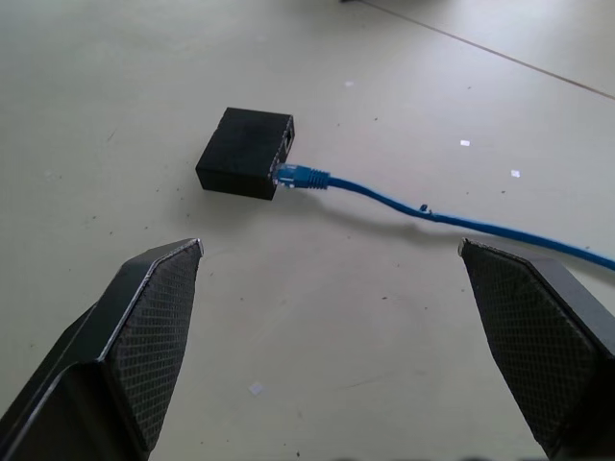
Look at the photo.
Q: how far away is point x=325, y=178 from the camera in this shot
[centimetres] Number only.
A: 20.8
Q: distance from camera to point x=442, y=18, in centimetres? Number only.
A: 32.4
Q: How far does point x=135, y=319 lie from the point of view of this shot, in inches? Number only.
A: 2.5
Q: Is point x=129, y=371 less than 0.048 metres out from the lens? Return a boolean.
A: false
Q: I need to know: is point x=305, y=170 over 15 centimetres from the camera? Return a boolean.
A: true
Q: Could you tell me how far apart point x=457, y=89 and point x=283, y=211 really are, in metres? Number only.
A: 0.163
